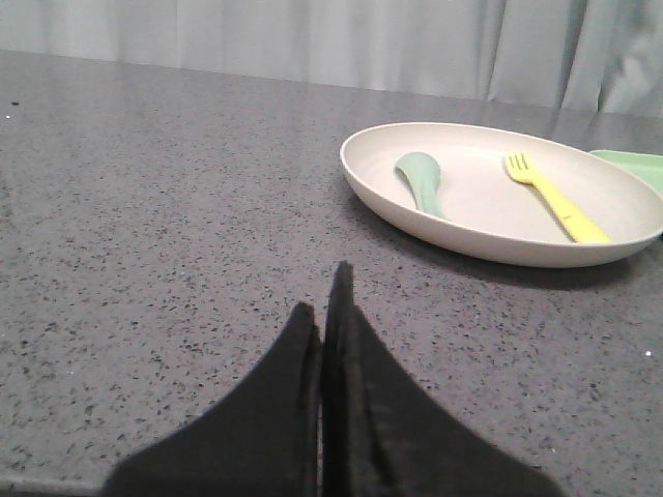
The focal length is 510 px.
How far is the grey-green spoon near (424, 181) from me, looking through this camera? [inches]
around 15.1 in
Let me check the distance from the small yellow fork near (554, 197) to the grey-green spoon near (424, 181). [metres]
around 0.098 m
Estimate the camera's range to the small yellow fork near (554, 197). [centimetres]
around 38.3 cm
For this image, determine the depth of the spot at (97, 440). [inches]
around 6.8 in
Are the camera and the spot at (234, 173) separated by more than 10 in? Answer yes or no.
yes
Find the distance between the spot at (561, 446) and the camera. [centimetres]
around 19.0 cm
